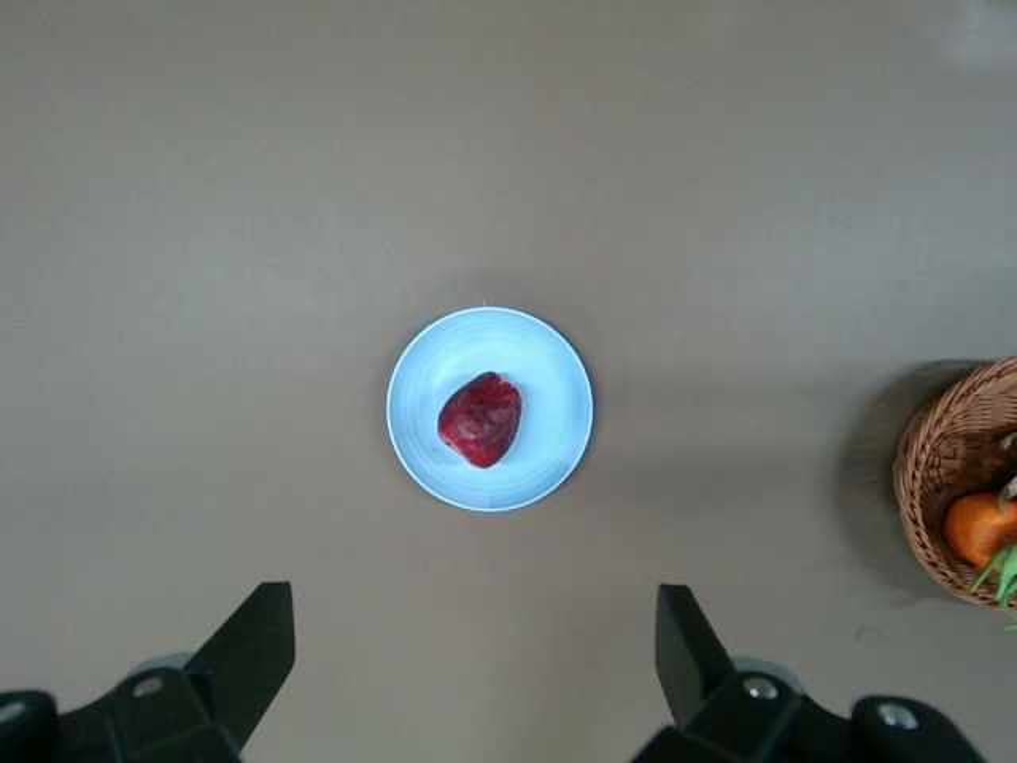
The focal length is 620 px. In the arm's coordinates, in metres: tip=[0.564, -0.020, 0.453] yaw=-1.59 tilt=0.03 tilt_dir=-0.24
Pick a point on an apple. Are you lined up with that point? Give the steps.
Apple: pixel (482, 418)
Where the gripper would land: (499, 434)
Error right in the image ≈ -0.015 m
Error up in the image ≈ 0.015 m
Image right, in the arm's axes = (cos(yaw), sin(yaw)) = (cos(-1.59), sin(-1.59)) = (-0.019, -1.000)
Image up, in the arm's axes = (-sin(yaw), cos(yaw)) = (1.000, -0.019)
Move = error right × image right + error up × image up = -0.015 × (-0.019, -1.000) + 0.015 × (1.000, -0.019) = (0.015, 0.015) m
Goal = tip + move = (0.564, -0.020) + (0.015, 0.015) = (0.579, -0.005) m
Distance to move = √(0.015² + 0.015²) = 0.021 m
Lined up (within 0.02 m)? 0.021 ≥ 0.02, so no
